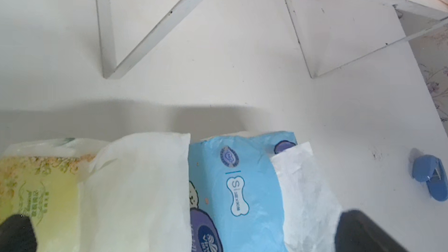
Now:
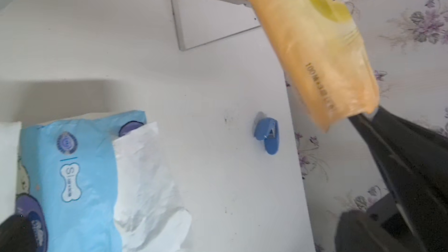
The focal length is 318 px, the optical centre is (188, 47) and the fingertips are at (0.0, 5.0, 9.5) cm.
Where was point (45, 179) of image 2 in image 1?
[214, 191]
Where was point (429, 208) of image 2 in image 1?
out of view
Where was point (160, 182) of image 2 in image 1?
[325, 207]
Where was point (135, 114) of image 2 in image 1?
[285, 134]
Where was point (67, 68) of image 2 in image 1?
[210, 95]
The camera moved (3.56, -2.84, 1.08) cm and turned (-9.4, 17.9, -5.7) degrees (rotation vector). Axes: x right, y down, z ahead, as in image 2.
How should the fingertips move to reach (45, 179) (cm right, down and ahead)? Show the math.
Match in image 1: (214, 191)
Lens distortion: small
Without the rotation = (214, 191) rotated by (9.4, -17.9, 5.7) degrees = (103, 132)
Shift in x = 103 - 45 = 58 px
Pixels from centre = 103 - 188 = -85 px
Depth = (focal length · move right - pixels from centre · move ahead) / shift = (318 · 3.56 - (-85) · 1.08) / 58 = (1132.08 - (-91.8)) / 58 = 1223.88 / 58 = 21.1 cm
Right of the camera ≈ -9.4 cm
Down from the camera ≈ 8.2 cm
From the fingertips = (right, down, depth) - fingertips = (-9.4, 8.2, 21.1) - (0.0, 5.0, 9.5) = (-9.4, 3.2, 11.6) cm
Would the fingertips close on that exact spot? no
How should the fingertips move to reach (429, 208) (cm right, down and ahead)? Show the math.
Match in image 1: out of view, so can't triangulate
Depth ≈ 15.3 cm
Right of the camera ≈ 11.6 cm
Down from the camera ≈ 7.3 cm
From the fingertips = (right, down, depth) - fingertips = (11.6, 7.3, 15.3) - (0.0, 5.0, 9.5) = (11.6, 2.3, 5.8) cm
Would the fingertips close on that exact spot? no
